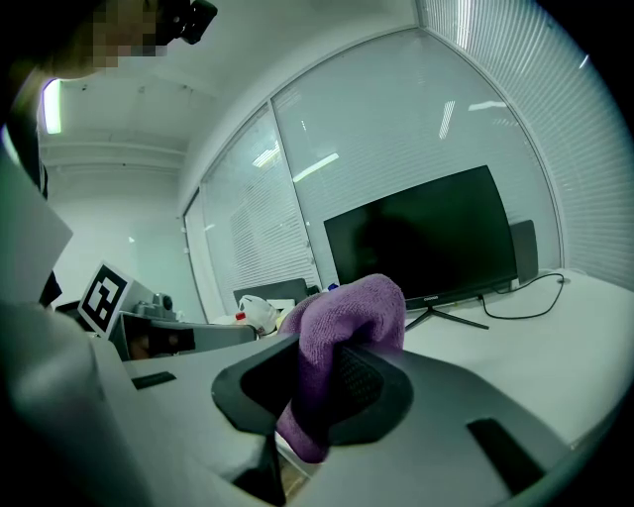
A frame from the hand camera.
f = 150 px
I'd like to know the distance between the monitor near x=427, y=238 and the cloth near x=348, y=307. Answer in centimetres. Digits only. 45.2
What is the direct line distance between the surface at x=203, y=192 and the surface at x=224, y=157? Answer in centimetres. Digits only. 54.6
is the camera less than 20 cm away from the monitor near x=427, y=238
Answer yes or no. no
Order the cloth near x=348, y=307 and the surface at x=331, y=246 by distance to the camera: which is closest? cloth near x=348, y=307
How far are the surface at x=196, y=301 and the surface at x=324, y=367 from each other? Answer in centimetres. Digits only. 271.7
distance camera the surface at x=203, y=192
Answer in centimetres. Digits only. 142.5
